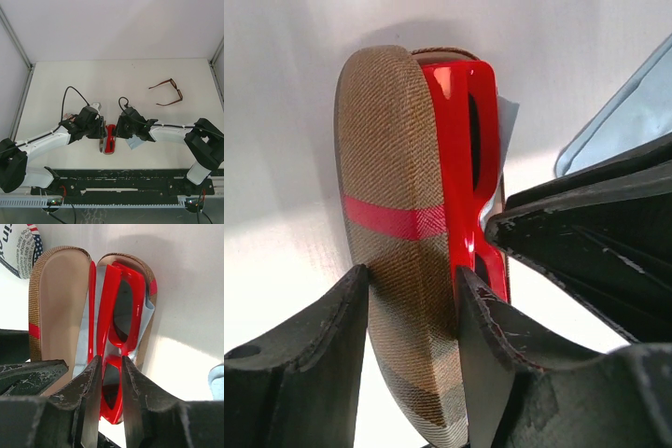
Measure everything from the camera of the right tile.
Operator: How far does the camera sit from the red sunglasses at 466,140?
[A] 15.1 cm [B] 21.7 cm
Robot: A
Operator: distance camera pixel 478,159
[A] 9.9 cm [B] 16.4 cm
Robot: B
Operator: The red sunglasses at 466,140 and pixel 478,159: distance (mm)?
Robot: 15 mm
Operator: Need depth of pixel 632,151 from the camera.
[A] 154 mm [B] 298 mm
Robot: A
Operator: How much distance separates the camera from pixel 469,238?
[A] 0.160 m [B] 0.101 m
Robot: A
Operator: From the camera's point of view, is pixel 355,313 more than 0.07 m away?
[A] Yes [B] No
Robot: A
